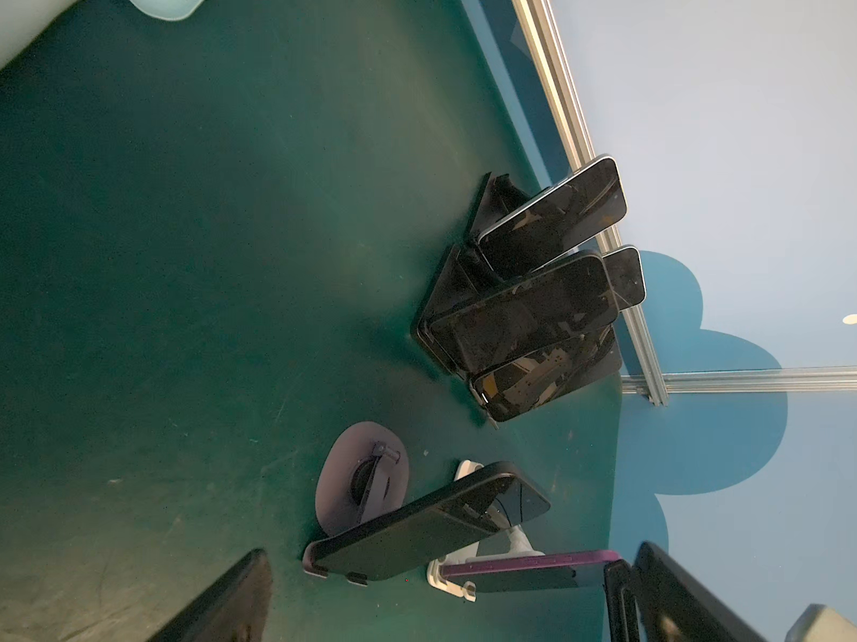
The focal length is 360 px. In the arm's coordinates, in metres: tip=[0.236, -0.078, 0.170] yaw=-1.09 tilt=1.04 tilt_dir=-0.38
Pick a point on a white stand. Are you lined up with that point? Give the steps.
White stand: pixel (521, 549)
Spot straight below the gripper: (209, 482)
Gap right in the image ~ 0.205 m
Gap up in the image ~ -0.074 m
Image right, in the arm's axes = (cos(yaw), sin(yaw)) = (cos(-1.09), sin(-1.09)) = (0.462, -0.887)
Image up, in the arm's axes = (-sin(yaw), cos(yaw)) = (0.887, 0.462)
Move = gap right * image right + gap up * image up = 0.205 * (0.462, -0.887) + (-0.074) * (0.887, 0.462) = (0.029, -0.216) m
New position = tip + move = (0.236, -0.078) + (0.029, -0.216) = (0.265, -0.294) m
Distance to move = sqrt(0.029**2 + (-0.216)**2) = 0.218 m
Lined up (within 0.02 m)? 0.218 >= 0.02, so no
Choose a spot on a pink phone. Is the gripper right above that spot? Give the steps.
Pink phone: pixel (561, 569)
Spot straight below the gripper: (209, 482)
Gap right in the image ~ 0.193 m
Gap up in the image ~ -0.076 m
Image right, in the arm's axes = (cos(yaw), sin(yaw)) = (cos(-1.09), sin(-1.09)) = (0.462, -0.887)
Image up, in the arm's axes = (-sin(yaw), cos(yaw)) = (0.887, 0.462)
Move = gap right * image right + gap up * image up = 0.193 * (0.462, -0.887) + (-0.076) * (0.887, 0.462) = (0.022, -0.206) m
New position = tip + move = (0.236, -0.078) + (0.022, -0.206) = (0.258, -0.284) m
Distance to move = sqrt(0.022**2 + (-0.206)**2) = 0.207 m
Lined up (within 0.02 m)? 0.207 >= 0.02, so no
